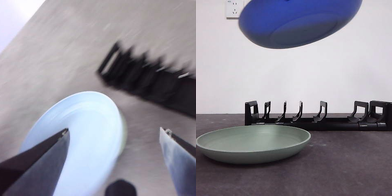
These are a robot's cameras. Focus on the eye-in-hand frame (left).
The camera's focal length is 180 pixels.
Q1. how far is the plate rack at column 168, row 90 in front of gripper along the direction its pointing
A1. About 34.4 cm.

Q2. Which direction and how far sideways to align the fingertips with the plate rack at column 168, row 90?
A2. Right 13.4 cm.

